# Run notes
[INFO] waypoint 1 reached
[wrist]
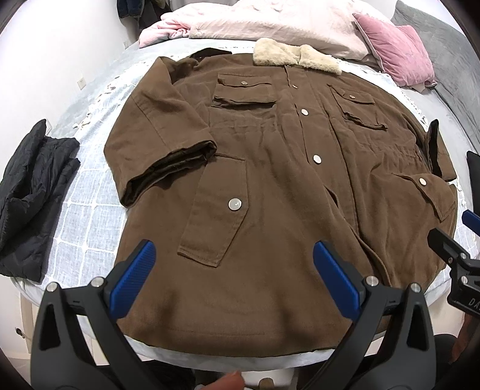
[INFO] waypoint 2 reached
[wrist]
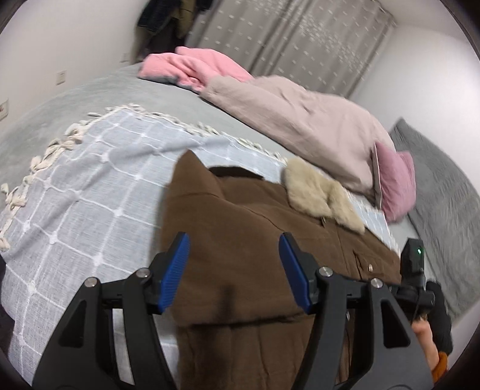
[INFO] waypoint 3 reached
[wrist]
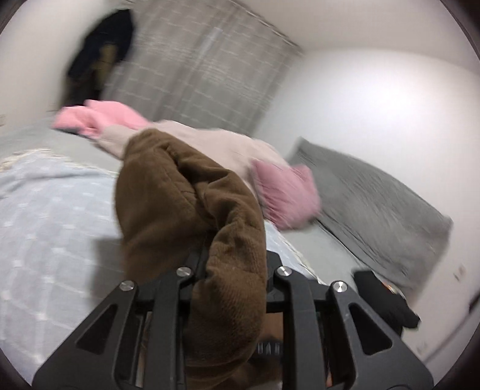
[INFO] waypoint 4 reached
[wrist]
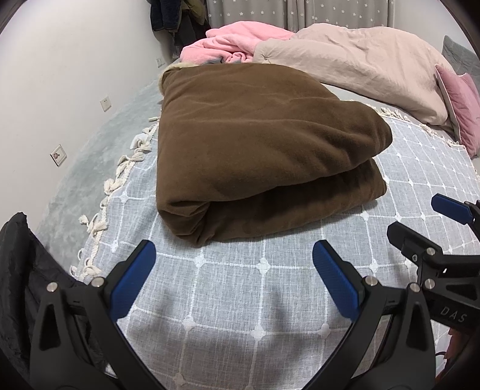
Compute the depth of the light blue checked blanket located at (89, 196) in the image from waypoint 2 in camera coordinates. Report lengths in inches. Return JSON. {"estimate_in": 7.5}
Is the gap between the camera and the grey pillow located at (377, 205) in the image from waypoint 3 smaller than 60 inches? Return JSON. {"estimate": true}
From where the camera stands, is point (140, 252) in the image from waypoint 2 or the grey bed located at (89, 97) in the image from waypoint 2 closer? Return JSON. {"estimate": "point (140, 252) in the image from waypoint 2"}
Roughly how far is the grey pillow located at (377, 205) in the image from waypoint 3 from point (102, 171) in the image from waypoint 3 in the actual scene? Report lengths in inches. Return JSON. {"estimate_in": 61.5}
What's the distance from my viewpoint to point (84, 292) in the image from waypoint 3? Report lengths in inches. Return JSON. {"estimate_in": 6.8}
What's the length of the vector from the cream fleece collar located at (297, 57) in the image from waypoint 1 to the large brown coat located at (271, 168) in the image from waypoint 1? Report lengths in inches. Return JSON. {"estimate_in": 18.7}
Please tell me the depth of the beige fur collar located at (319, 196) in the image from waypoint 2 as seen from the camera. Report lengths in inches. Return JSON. {"estimate_in": 16.0}
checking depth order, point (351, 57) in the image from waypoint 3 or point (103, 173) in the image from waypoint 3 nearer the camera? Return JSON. {"estimate": "point (103, 173) in the image from waypoint 3"}
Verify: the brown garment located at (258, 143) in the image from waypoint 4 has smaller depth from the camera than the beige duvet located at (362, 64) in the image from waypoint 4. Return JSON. {"estimate": true}
